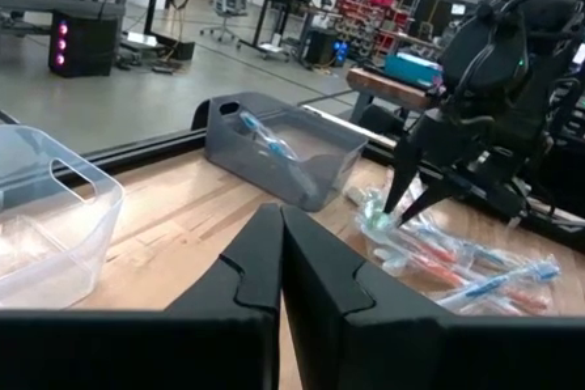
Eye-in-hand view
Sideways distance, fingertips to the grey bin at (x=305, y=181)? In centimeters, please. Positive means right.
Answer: 6.8
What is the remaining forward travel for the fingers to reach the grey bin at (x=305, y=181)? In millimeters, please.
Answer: 376
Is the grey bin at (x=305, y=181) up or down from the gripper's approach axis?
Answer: down
